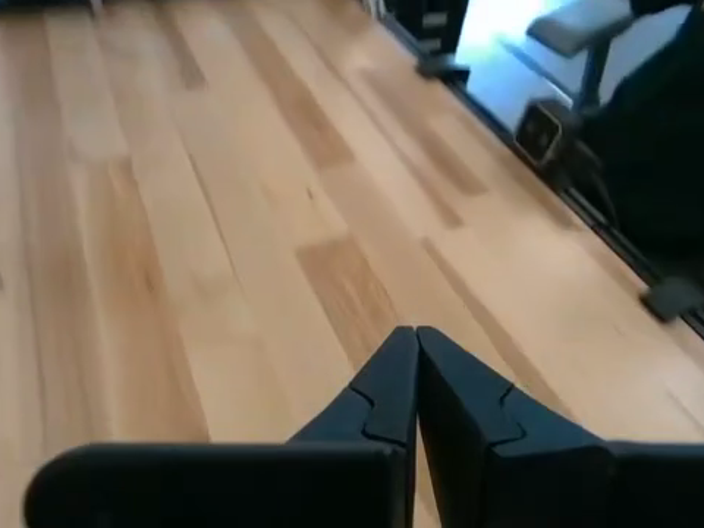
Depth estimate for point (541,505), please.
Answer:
approximately 4.3 cm
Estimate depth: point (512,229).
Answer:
approximately 39.0 cm
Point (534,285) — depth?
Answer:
approximately 35.4 cm
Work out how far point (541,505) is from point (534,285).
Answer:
approximately 33.5 cm
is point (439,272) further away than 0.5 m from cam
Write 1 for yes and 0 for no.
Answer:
0
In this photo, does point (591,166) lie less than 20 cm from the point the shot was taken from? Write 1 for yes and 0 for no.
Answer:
0
